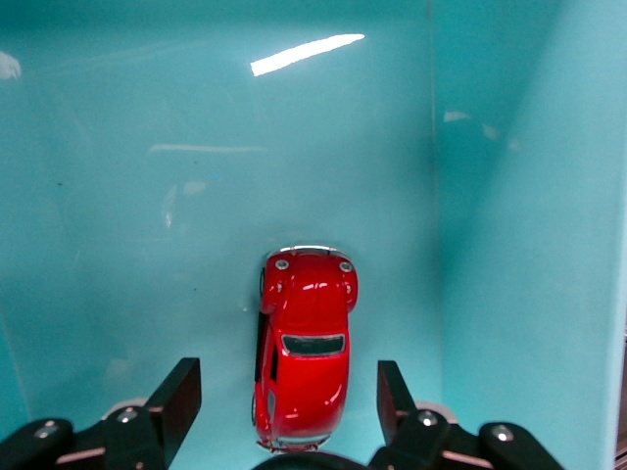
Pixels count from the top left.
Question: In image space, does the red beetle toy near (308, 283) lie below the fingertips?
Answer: no

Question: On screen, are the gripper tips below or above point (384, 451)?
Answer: above

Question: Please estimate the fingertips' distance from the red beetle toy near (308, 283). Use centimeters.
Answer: 4.0 centimeters

